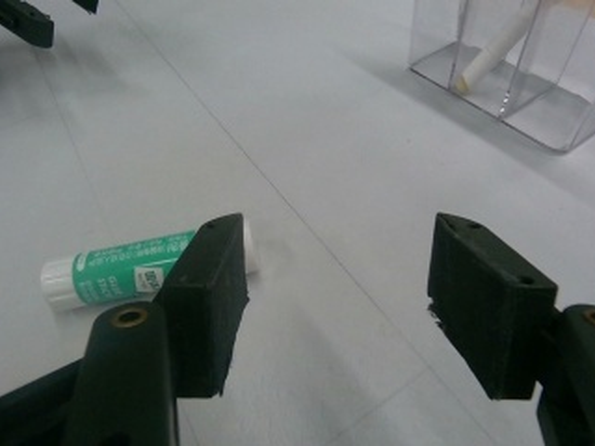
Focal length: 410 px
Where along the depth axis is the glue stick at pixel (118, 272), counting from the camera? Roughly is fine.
Somewhere near 7 inches.

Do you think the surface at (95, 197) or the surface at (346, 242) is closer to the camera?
The nearer one is the surface at (346, 242).

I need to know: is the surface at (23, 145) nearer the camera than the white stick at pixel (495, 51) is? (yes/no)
no

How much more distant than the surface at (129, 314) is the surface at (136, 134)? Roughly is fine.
That's about 8 inches.

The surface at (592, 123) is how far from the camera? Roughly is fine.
Looks like 9 inches.

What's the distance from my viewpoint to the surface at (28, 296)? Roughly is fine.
I'd estimate 8 inches.

